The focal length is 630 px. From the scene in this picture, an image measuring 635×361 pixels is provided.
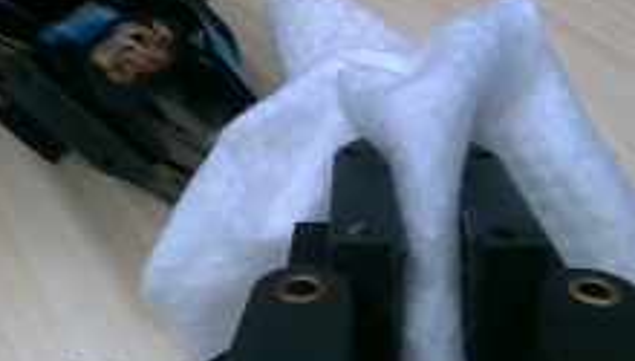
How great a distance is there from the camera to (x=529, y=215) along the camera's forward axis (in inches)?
3.06

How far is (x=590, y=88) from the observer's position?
0.633 ft

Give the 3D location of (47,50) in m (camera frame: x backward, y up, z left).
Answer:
(-0.146, 0.030, 0.062)

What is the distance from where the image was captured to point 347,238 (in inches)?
2.87

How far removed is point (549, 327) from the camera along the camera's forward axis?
65mm

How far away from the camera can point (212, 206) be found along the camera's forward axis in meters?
0.090

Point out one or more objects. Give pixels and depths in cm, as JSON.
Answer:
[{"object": "white wipe", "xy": [460, 116], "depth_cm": 8.9}]

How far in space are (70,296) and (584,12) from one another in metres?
0.188

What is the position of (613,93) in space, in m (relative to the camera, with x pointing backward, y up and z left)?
(-0.190, 0.027, -0.093)

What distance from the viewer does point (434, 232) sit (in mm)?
83

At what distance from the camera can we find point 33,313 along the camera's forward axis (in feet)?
0.591

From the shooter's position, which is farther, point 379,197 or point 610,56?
point 610,56

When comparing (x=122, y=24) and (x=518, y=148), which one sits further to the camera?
(x=122, y=24)

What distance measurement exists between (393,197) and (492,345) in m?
0.022

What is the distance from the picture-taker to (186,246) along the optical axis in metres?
0.089

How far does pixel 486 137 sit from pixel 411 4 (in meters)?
0.134

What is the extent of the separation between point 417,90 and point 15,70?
96 millimetres

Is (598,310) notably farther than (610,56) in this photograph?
No
